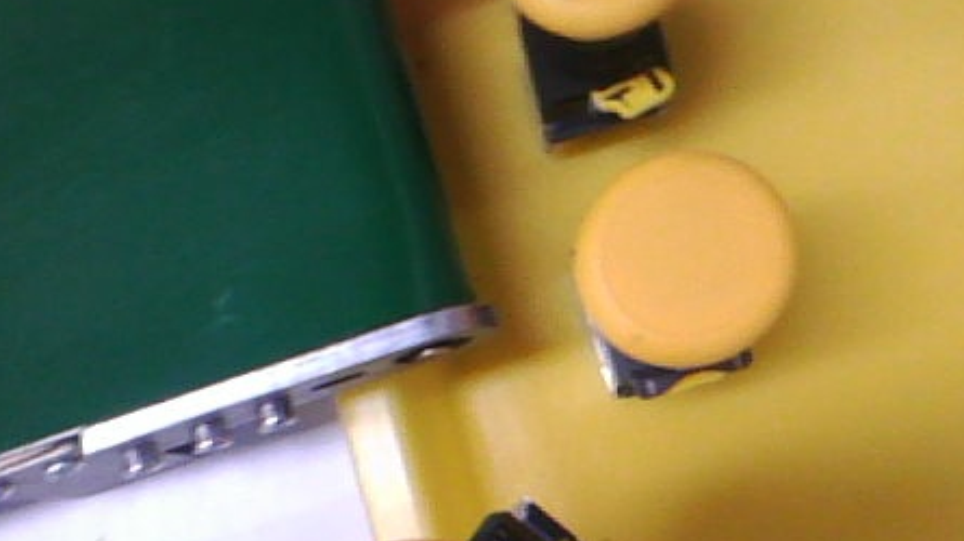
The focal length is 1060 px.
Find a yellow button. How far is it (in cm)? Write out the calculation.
Position in the image: (687, 247)
Edges: (575, 259), (793, 259)
Size in pixels = 793 - 575 = 218 px
Actual size: about 3.7 cm
Distance = focal length * actual size / size in pixels = 1060 * 3.7 / 218 = 18.0 cm
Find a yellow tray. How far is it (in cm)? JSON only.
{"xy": [869, 522], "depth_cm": 25.0}
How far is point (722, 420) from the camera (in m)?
0.26
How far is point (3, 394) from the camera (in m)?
0.21
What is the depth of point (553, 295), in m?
0.26
